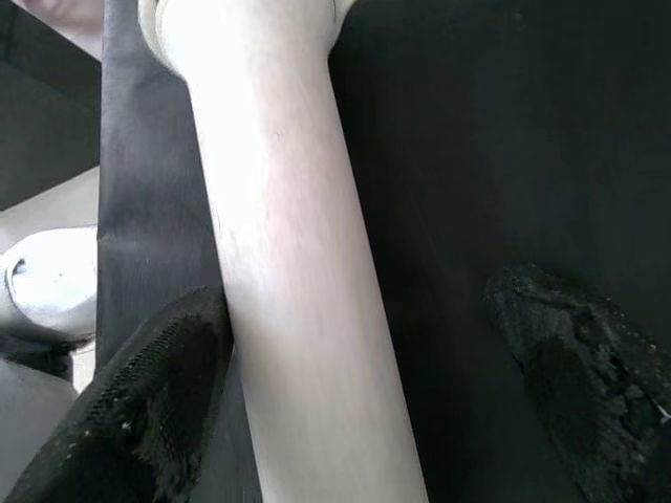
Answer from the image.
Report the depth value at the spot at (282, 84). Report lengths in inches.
3.5 inches
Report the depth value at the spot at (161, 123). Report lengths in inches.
6.9 inches
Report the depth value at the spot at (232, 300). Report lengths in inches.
3.5 inches
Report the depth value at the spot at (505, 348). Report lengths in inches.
3.8 inches
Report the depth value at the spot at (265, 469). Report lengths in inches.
3.4 inches
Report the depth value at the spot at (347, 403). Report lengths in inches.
3.2 inches
